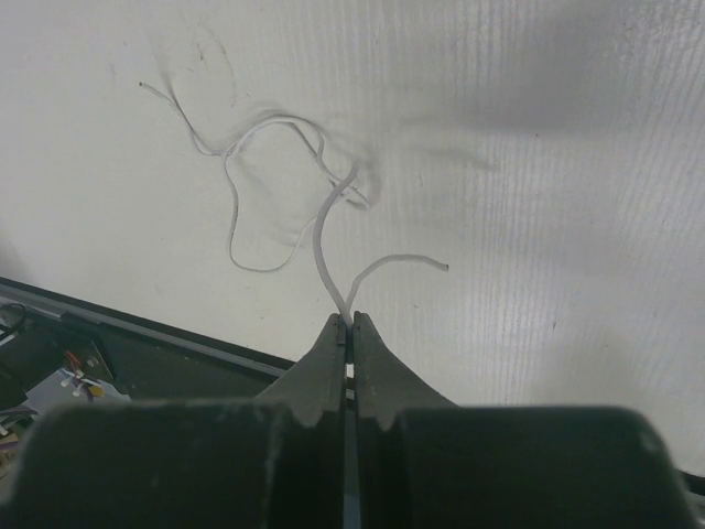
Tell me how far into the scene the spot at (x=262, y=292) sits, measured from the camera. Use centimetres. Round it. 33 centimetres.
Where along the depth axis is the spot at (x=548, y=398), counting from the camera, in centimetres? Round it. 26 centimetres.
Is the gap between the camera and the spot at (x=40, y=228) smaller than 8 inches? No.
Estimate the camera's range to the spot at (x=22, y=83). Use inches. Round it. 12 inches.
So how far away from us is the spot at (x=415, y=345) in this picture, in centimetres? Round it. 29 centimetres.
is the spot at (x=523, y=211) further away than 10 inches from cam No.
